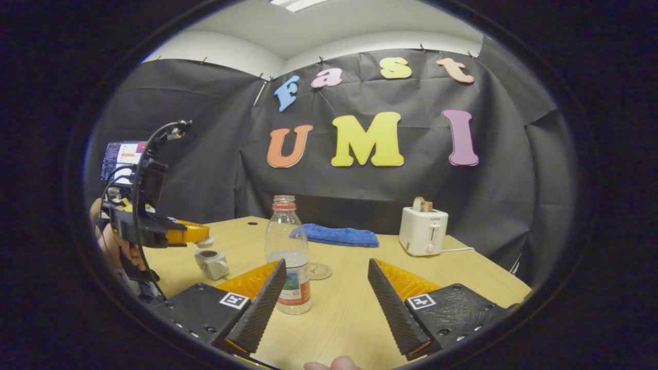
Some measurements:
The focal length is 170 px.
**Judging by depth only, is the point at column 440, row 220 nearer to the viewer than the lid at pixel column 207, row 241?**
nope

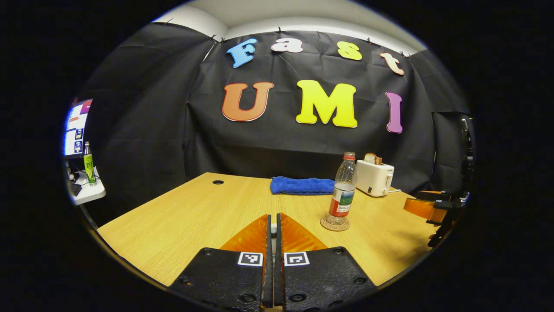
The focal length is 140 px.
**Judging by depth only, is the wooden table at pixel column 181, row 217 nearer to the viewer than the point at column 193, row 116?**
yep

